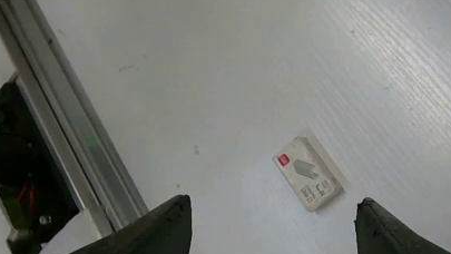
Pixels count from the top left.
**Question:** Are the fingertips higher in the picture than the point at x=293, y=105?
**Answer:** no

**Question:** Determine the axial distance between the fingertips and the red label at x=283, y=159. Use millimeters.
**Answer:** 143 mm

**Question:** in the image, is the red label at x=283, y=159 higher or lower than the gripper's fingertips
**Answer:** higher

